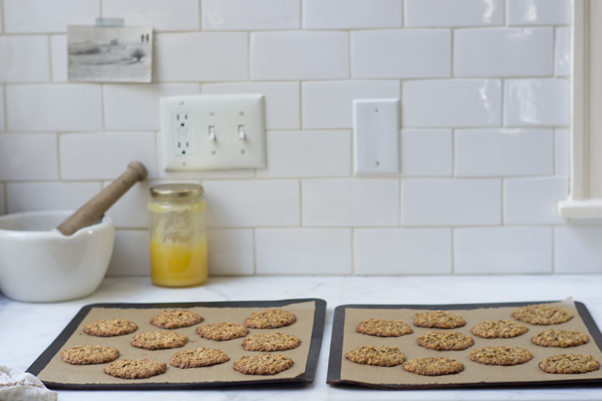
Query: longest dimension the glass jar
Use a full sentence.
Result: The estimate for the length of the glass jar is 0.15 metres.
Query: I'd like to know which is nearer the camera: the beige cookie located at (135, 368) or the wooden pestle. Use a full sentence.
Result: Of the beige cookie located at (135, 368) and the wooden pestle, the camera is closer to the beige cookie.
Query: Among the brown parchment paper located at (195, 342) and the beige cookie located at (135, 368), which one is larger lengthwise? Use a full sentence.
Result: If the brown parchment paper located at (195, 342) and the beige cookie located at (135, 368) were placed side by side, the bigger would be the brown parchment paper.
Query: Jaw opening for the glass jar? Use a full sentence.
Result: The width across the glass jar works out to 0.08 metres.
